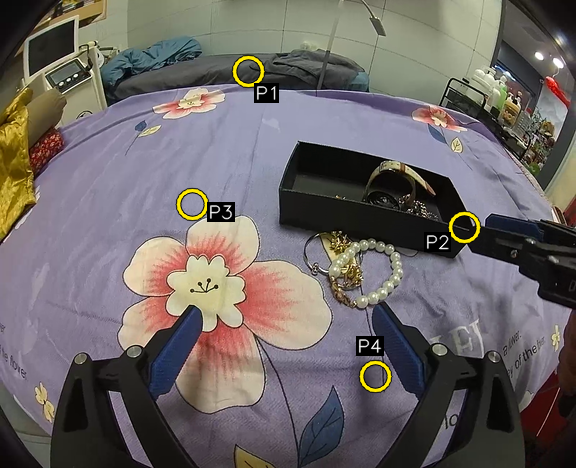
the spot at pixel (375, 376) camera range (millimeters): 126
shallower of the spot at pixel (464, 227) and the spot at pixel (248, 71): spot at pixel (464, 227)
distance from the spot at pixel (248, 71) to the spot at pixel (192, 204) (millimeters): 751
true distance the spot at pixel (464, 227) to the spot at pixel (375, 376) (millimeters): 174
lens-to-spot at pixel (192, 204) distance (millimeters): 211
